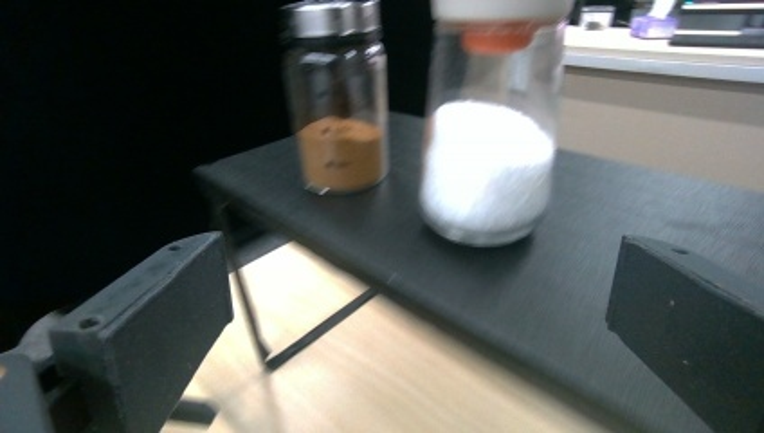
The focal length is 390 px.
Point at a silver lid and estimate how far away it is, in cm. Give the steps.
Position in the image: (316, 18)
Edges: (285, 20), (377, 18)
Span in the image = √((377 − 285)² + (20 − 18)²) = 92 px
Physical span ≈ 5.0 cm
Depth = focal length × physical span / span in the image = 390 × 5.0 / 92 = 21.2 cm
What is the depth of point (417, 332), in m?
0.402
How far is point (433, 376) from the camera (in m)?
0.358
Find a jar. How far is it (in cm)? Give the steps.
Position in the image: (336, 58)
Edges: (289, 99), (386, 93)
Span in the image = √((386 − 289)² + (99 − 93)²) = 97 px
Physical span ≈ 5.7 cm
Depth = focal length × physical span / span in the image = 390 × 5.7 / 97 = 22.9 cm
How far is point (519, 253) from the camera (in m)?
0.174
